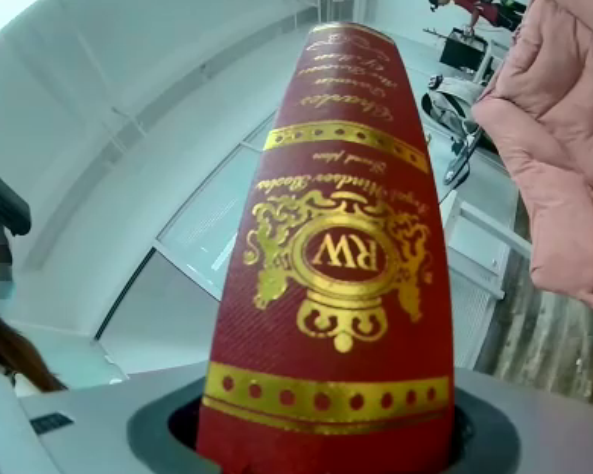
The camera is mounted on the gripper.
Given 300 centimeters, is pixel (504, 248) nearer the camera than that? Yes.
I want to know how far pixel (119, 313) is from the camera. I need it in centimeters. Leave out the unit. 152
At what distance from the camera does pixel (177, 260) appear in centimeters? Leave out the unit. 159
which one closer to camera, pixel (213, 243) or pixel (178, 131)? pixel (213, 243)
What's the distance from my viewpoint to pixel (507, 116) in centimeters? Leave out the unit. 50
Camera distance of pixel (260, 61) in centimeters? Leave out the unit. 246
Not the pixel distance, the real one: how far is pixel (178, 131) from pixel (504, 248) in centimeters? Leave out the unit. 300
